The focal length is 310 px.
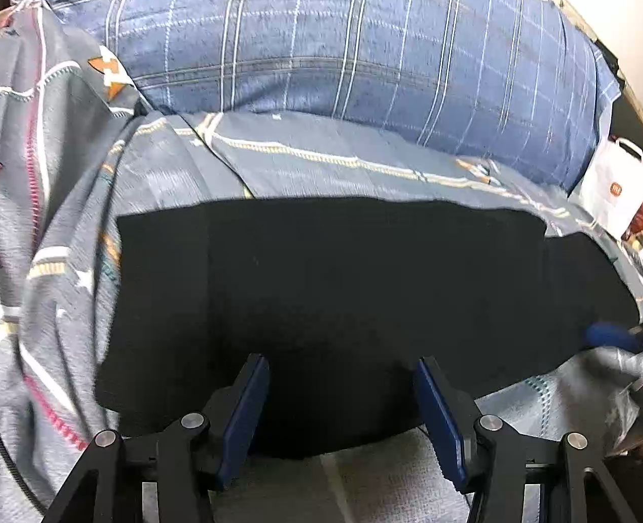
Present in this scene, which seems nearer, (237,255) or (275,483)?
(275,483)

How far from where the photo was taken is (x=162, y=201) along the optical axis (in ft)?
0.626

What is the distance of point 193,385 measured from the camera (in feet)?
0.362

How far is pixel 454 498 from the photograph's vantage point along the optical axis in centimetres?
11.4

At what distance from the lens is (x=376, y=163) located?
0.312 metres

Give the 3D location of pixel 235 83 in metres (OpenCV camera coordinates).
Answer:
(-0.113, -0.230, 0.344)

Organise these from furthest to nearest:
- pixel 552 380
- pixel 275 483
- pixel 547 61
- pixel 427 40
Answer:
pixel 547 61, pixel 427 40, pixel 552 380, pixel 275 483

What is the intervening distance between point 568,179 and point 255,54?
775 millimetres

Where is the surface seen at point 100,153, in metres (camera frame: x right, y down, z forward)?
(-0.199, -0.101, 0.216)

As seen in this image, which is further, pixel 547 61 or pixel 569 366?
pixel 547 61

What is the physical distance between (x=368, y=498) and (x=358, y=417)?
0.040m

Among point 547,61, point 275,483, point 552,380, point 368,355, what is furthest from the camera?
point 547,61

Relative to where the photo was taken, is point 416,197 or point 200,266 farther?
point 416,197

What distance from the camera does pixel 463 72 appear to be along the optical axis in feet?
1.324

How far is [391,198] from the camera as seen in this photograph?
26.5 cm

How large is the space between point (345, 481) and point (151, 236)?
0.149m

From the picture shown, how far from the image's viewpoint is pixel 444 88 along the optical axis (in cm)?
41.2

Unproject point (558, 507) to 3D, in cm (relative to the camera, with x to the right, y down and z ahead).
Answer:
(5.7, 5.8, 4.0)

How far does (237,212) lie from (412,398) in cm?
13.0

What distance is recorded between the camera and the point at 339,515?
101 millimetres

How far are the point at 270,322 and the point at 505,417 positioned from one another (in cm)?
15.0

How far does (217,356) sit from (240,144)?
224mm

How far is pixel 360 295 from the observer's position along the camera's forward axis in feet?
0.505
